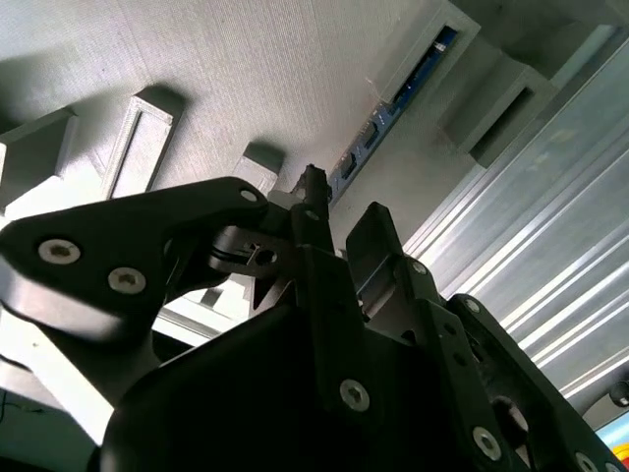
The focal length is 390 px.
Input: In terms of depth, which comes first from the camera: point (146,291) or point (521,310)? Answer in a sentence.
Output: Of point (146,291) and point (521,310), the one in front from the camera's view is point (146,291).
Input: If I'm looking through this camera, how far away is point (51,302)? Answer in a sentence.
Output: The camera sees point (51,302) at a depth of 0.064 meters.
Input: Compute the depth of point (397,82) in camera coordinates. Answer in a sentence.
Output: The distance from the camera to point (397,82) is 0.132 meters.
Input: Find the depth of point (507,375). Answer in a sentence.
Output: In camera coordinates, point (507,375) has a depth of 0.104 meters.
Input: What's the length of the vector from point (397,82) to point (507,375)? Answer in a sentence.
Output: Point (507,375) lies at a distance from point (397,82) of about 0.096 meters.
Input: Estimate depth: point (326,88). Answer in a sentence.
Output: Point (326,88) is at a depth of 0.156 meters.
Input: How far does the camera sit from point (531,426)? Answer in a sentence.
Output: The distance between the lens and point (531,426) is 0.092 meters.
